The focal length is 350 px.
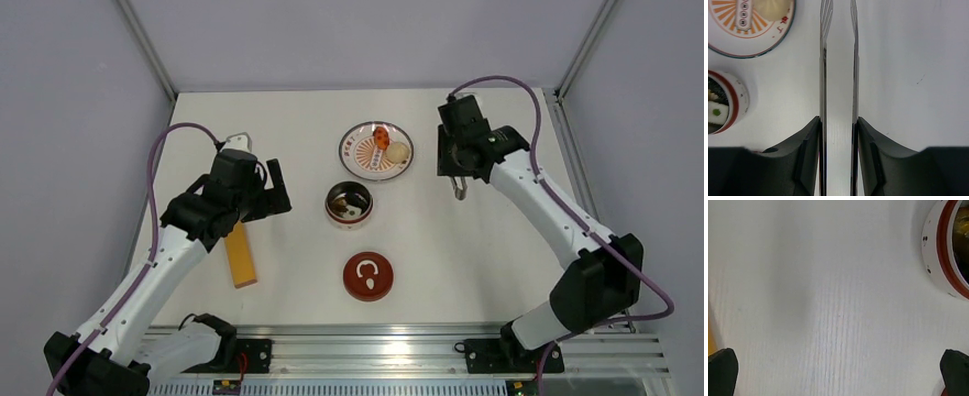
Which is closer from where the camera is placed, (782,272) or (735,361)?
(735,361)

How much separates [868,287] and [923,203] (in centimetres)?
9.6

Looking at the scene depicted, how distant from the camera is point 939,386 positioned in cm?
35.4

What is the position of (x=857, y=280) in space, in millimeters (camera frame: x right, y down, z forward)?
(18, -16, 332)

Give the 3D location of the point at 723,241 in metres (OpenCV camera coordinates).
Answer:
(-0.098, -0.048, 0.307)

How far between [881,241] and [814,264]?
67 millimetres

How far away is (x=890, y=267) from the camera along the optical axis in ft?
1.11

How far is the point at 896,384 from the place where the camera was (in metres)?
0.34

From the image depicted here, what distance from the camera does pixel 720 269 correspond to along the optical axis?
0.31 meters

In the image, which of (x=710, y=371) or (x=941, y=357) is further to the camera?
(x=941, y=357)

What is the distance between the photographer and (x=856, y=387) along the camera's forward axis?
0.34 m

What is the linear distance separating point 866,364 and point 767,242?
0.15 metres

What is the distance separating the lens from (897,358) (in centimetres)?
34.4

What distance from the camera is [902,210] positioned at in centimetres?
33.7

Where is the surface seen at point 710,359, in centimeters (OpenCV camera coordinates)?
(-4.7, 2.3, 13.0)

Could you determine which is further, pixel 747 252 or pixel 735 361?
pixel 747 252

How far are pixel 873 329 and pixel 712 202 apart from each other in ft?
0.59

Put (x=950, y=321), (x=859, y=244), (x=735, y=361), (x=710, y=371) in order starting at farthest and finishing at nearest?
1. (x=950, y=321)
2. (x=859, y=244)
3. (x=735, y=361)
4. (x=710, y=371)

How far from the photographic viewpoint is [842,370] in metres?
0.33

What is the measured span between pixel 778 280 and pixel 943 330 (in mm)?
169

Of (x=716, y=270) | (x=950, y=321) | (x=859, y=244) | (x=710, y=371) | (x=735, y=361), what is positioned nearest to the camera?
(x=710, y=371)

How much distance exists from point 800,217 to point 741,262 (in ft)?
0.21

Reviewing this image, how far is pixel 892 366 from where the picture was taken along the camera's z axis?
0.34 metres
